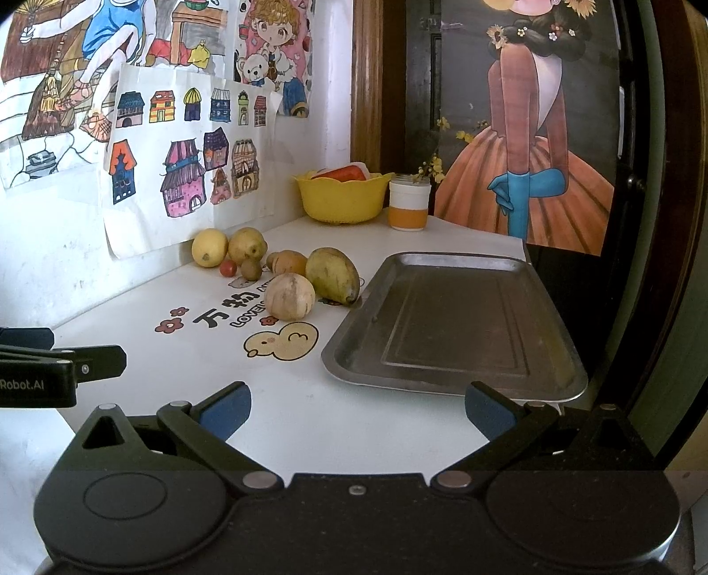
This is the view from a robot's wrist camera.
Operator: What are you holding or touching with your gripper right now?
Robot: I'm not holding anything; there is nothing between my gripper's fingers.
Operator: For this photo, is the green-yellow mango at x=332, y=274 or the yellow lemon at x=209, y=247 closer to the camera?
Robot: green-yellow mango
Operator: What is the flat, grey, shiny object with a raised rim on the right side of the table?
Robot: It is a rectangular metal tray.
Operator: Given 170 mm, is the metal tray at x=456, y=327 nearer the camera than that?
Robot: no
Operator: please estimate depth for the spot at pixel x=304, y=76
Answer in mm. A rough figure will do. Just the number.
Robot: 608
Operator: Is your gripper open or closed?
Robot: It is open.
